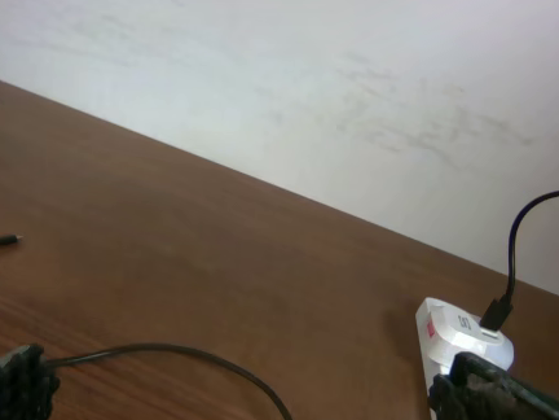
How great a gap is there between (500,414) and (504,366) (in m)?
0.324

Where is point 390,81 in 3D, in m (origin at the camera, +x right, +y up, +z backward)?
(0.142, 0.166, -0.554)

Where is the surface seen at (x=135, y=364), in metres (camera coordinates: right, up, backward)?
(-0.101, -0.108, -0.285)

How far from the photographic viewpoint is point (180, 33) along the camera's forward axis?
1.868 feet

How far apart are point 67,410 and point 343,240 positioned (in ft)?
1.283

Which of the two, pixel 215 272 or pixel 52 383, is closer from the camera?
pixel 52 383

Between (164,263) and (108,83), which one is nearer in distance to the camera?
(164,263)

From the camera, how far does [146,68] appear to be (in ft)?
1.956

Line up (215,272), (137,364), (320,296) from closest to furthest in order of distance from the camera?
(137,364) < (215,272) < (320,296)

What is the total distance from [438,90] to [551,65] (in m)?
0.126

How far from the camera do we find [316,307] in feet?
1.358

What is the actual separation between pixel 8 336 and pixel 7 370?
0.239 m

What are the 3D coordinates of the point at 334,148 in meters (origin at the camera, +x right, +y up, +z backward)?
(0.076, 0.086, -0.601)

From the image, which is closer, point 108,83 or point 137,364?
point 137,364

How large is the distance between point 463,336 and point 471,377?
295 millimetres

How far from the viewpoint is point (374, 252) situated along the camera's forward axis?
560 millimetres

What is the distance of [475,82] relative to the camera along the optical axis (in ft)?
1.768

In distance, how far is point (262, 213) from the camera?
549 mm

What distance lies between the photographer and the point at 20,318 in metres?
0.282

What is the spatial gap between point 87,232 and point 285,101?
12.68 inches

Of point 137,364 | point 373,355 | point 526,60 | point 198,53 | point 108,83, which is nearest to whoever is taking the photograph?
point 137,364

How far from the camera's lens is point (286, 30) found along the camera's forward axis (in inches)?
21.59

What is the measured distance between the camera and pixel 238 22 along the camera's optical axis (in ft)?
1.813
